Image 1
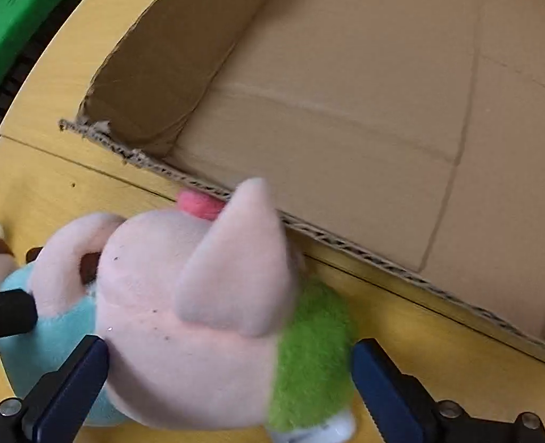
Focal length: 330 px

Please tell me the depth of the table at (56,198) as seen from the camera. ~25.2 centimeters
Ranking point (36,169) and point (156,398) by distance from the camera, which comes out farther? point (36,169)
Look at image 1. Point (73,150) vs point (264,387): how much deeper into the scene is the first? ~14.5 centimeters
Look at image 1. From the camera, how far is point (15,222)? ~26.4 centimeters
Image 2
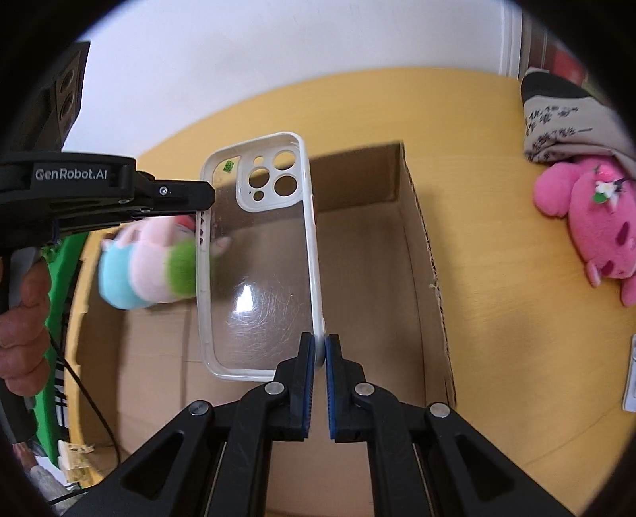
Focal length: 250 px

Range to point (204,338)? ~14.4 centimeters
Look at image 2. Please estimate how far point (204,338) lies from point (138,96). ~65.2 centimeters
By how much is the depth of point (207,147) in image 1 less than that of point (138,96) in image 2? 17.4 centimeters
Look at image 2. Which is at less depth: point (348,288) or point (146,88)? point (348,288)
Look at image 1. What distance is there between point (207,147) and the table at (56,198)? ~16.3 centimeters
